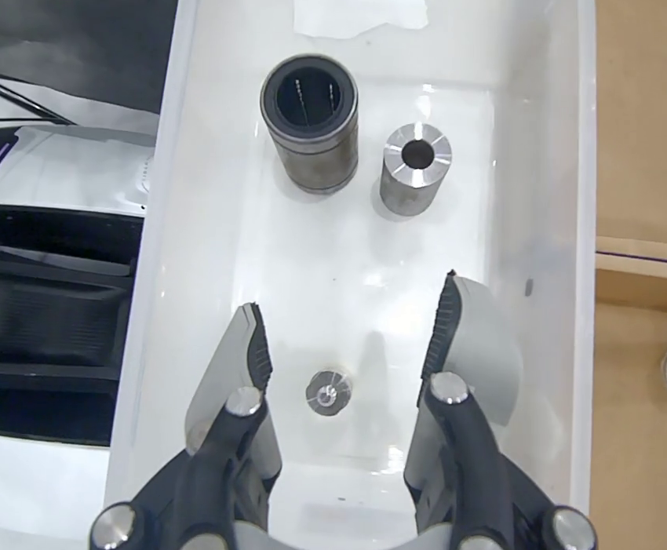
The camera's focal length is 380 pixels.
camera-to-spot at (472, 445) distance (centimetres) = 7.2
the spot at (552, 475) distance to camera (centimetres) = 14.9
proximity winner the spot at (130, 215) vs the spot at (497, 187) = spot at (497, 187)
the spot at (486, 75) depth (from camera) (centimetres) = 25.5
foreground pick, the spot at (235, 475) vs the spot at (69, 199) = spot at (235, 475)
